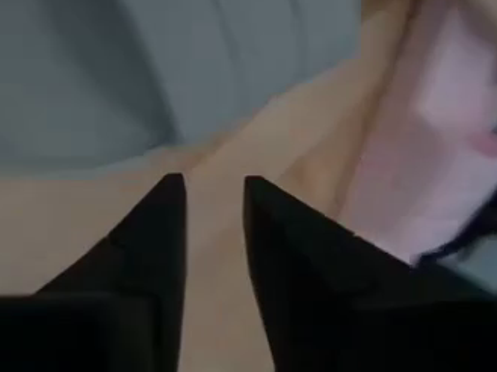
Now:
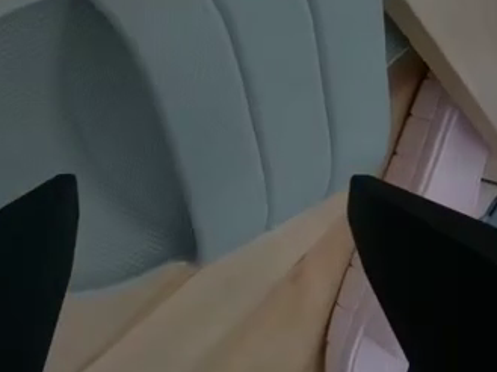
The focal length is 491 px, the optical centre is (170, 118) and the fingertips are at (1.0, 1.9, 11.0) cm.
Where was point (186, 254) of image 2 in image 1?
[169, 141]
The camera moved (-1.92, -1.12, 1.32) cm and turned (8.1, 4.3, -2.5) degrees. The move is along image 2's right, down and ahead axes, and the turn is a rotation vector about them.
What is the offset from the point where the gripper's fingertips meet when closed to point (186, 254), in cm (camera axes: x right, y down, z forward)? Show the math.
Match in image 1: (169, 141)
Lens distortion: small
With the camera's turn undone = (169, 141) rotated by (-8.1, -4.3, 2.5) degrees = (129, 211)
Parallax in x = 129 − 186 = -57 px
Pixels from centre = 129 − 170 = -41 px
Depth = (focal length × move right − pixels from centre × move ahead) / parallax = (491 × (-1.92) − (-41) × 1.32) / (-57) = (-942.72 − (-54.12)) / (-57) = -888.6 / (-57) = 15.6 cm
Right of the camera = (x − centre x) × depth / focal length = (186 − 170) × 15.6 / 491 = 0.5 cm
Down from the camera = (y − centre y) × depth / focal length = (254 − 118) × 15.6 / 491 = 4.3 cm
Offset = (right, down, depth) − fingertips = (0.5, 4.3, 15.6) − (1.0, 1.9, 11.0) = (-0.5, 2.4, 4.6) cm
Between the fingers? no
